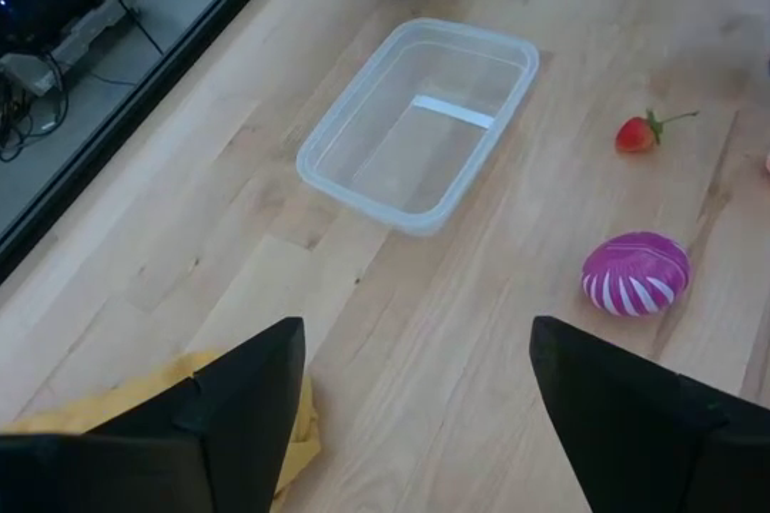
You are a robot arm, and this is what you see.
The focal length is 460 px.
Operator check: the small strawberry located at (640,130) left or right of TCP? Right.
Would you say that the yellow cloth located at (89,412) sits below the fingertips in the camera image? Yes.
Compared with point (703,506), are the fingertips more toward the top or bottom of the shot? Top.
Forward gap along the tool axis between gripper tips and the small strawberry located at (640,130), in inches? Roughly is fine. 9 inches.
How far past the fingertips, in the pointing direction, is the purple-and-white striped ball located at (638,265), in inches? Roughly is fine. 6 inches.
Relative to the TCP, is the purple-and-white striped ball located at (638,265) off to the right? Yes.
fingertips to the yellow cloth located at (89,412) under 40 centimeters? Yes.
